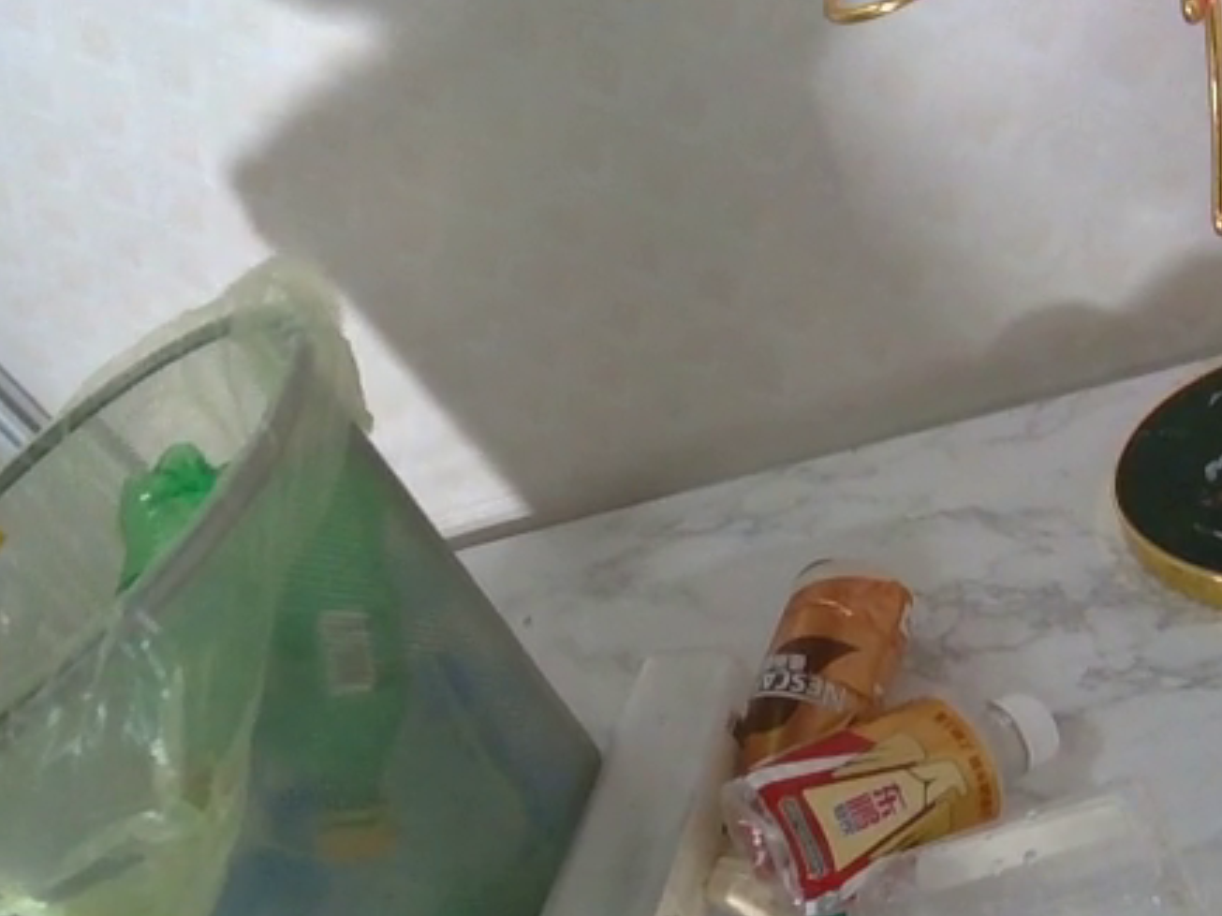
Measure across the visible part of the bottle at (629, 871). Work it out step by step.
True size ≈ 6.1 cm
Endpoints: (568, 855), (703, 892)
Size in the image = √((703 − 568)² + (892 − 855)²) = 140 px
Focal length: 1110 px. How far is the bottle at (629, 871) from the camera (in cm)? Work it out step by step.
Depth = focal length × true size ÷ size in the image = 1110 × 6.1 ÷ 140 = 48.4 cm
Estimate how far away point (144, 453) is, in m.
0.54
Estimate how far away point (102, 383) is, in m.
0.54
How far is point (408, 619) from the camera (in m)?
0.44
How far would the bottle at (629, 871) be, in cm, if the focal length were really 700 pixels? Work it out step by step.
Depth = focal length × true size ÷ size in the image = 700 × 6.1 ÷ 140 = 30.5 cm
